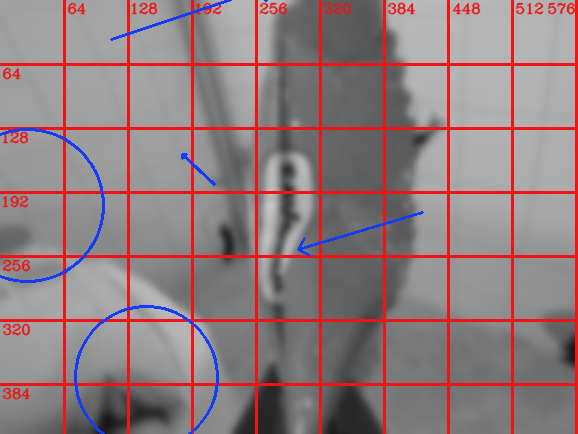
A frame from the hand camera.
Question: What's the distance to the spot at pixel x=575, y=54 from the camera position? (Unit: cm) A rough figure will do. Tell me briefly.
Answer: Maybe 36 centimetres.

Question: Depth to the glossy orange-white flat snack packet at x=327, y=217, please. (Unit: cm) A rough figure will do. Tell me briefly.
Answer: 7 centimetres, roughly.

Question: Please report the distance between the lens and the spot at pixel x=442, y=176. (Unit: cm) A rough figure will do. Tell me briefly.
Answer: 50 centimetres from the camera.

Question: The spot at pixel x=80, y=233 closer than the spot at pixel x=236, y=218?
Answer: yes

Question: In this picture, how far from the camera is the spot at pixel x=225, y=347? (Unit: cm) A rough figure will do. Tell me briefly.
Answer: The spot at pixel x=225, y=347 sits about 59 centimetres away.

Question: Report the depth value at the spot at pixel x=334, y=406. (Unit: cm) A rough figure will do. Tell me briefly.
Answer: Estimated at 7 centimetres.

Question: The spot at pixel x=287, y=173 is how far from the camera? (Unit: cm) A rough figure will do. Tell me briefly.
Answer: Maybe 7 centimetres.

